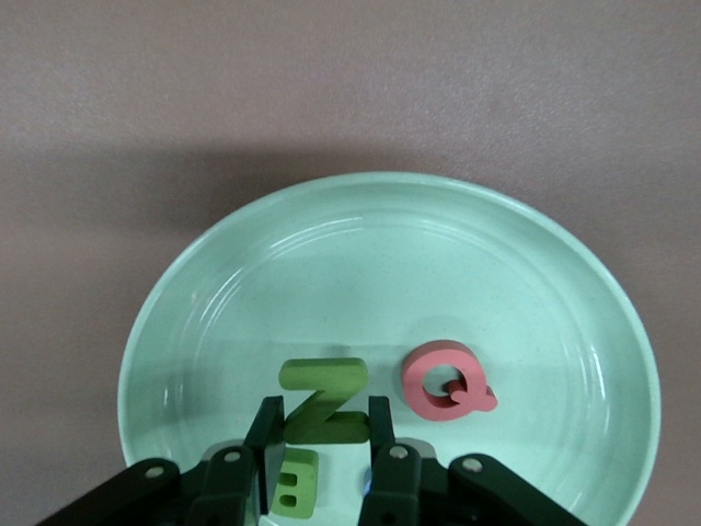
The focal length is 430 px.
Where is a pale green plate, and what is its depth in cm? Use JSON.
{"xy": [364, 265], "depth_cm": 16.2}
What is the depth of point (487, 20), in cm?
14.2
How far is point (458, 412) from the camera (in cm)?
16.9
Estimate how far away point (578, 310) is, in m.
0.15
